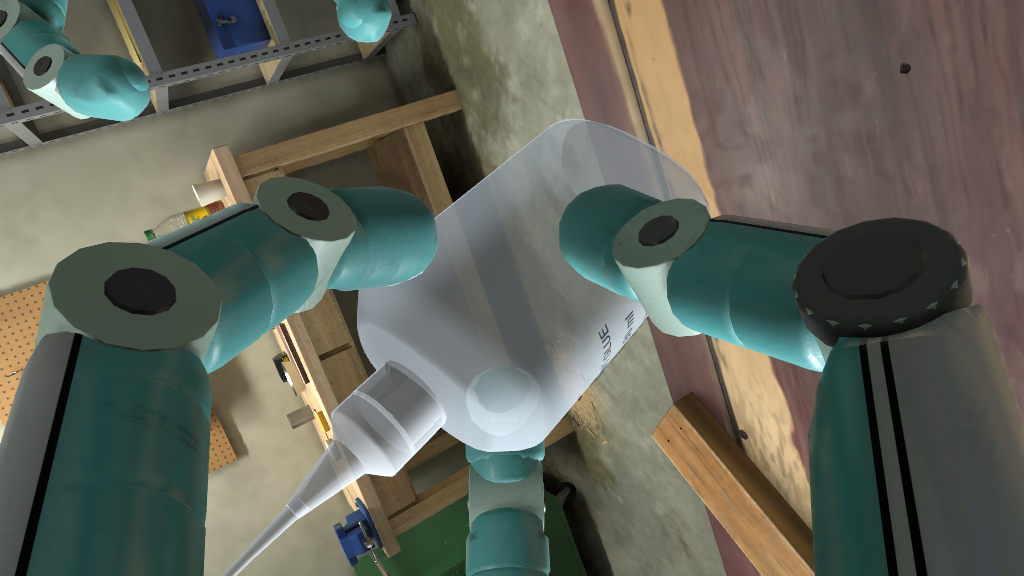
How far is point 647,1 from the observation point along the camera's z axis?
0.483m

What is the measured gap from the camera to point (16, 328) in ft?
7.566

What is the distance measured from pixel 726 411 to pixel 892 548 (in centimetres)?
57.0

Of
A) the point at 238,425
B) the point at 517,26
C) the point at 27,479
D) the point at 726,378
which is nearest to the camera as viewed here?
the point at 27,479

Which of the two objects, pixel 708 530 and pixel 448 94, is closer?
pixel 708 530

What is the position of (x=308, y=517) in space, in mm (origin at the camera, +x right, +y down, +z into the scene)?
(-867, 977, 2809)

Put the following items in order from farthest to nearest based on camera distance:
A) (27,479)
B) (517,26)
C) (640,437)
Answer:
(640,437), (517,26), (27,479)

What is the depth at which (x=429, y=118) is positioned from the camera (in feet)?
7.854

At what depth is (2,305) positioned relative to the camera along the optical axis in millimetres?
2286

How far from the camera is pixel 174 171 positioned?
2.534 m

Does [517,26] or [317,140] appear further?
[317,140]

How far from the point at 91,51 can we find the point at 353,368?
1504mm

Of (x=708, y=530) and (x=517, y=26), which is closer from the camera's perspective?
(x=517, y=26)

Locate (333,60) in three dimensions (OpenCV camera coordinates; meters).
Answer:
(-0.754, -0.961, 2.787)

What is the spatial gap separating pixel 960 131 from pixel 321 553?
2.975 meters

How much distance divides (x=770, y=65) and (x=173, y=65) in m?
2.655

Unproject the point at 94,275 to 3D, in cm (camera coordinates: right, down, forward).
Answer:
(-4.6, -0.1, 7.3)

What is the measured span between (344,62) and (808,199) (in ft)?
8.854

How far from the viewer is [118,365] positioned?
0.217ft

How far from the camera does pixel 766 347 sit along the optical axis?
0.286ft

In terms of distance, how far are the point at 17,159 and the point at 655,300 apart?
9.368ft

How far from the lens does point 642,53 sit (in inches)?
19.98

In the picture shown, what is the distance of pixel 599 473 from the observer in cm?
269.1
